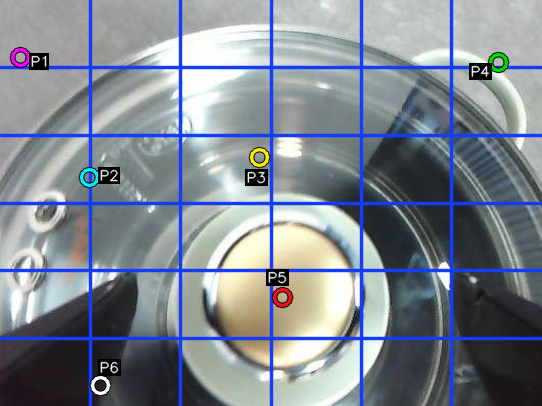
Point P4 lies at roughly thirty-seven centimetres from the camera.
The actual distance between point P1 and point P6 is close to thirty-four centimetres.
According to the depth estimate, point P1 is thirty-eight centimetres from the camera.
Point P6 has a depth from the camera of eleven centimetres.
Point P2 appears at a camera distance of twenty-one centimetres.
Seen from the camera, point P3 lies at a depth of twenty-four centimetres.
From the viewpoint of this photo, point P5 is thirteen centimetres away.
